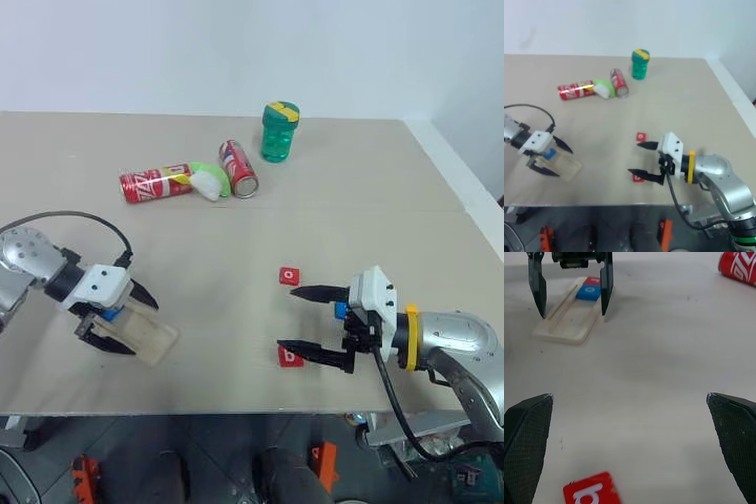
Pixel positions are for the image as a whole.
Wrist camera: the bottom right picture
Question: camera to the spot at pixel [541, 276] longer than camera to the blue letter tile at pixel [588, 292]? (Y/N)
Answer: N.

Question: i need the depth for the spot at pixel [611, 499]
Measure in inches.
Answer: The spot at pixel [611, 499] sits about 5 in away.

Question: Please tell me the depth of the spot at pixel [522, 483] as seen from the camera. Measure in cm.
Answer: It's roughly 6 cm from the lens.

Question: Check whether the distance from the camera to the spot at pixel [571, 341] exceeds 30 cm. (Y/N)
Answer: N.

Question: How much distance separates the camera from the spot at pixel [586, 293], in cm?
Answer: Roughly 31 cm.

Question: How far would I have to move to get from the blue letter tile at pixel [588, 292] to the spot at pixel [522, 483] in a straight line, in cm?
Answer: approx 30 cm

